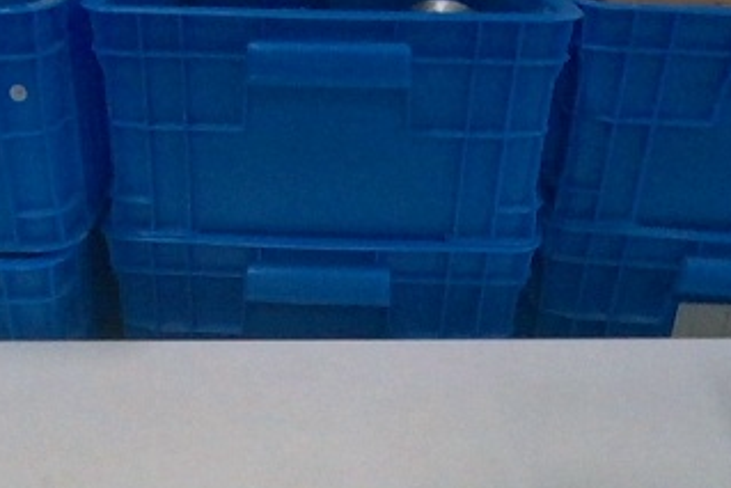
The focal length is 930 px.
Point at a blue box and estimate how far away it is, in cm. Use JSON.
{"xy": [257, 287], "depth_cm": 66.0}
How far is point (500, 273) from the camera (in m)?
0.666
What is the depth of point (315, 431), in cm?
54.7
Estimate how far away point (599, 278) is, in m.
0.704
